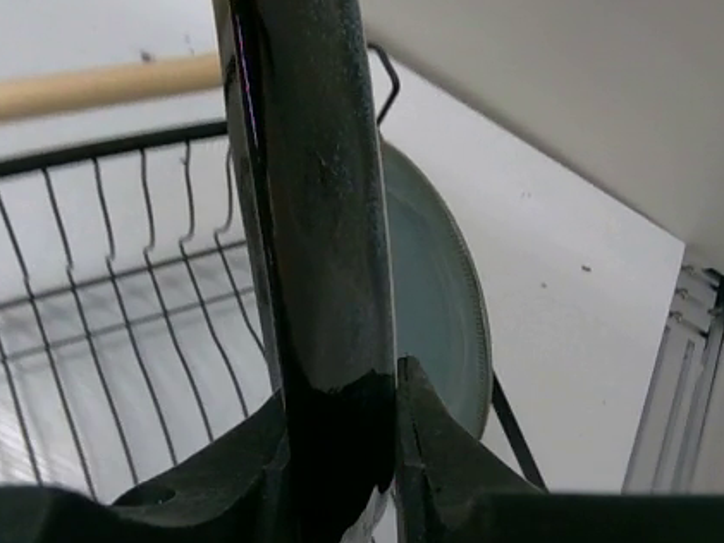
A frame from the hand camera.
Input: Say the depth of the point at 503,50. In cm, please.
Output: 59.1 centimeters.
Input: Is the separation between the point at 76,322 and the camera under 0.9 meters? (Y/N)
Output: Y.
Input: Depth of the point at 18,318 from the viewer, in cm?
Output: 47.0 centimeters.
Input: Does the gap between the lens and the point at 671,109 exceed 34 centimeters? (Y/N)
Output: Y.
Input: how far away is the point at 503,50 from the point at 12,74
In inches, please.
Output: 15.9 inches.
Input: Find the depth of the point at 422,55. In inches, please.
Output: 25.2 inches.
